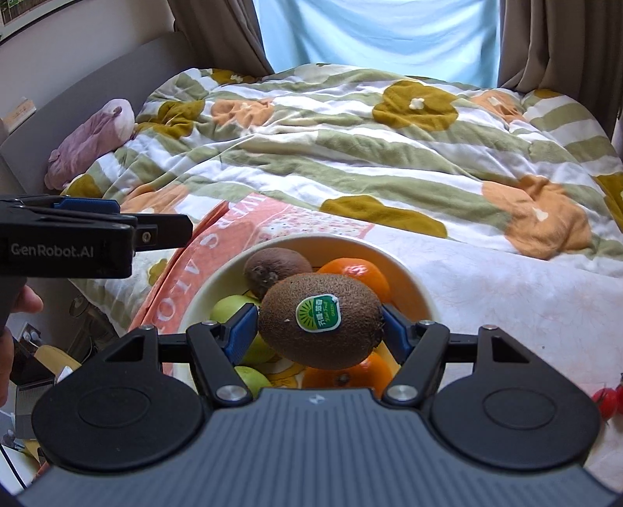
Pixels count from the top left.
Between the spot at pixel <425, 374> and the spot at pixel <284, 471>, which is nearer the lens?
the spot at pixel <284, 471>
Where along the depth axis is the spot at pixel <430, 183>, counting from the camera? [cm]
~56.7 cm
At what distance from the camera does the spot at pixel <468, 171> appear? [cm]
~60.9 cm
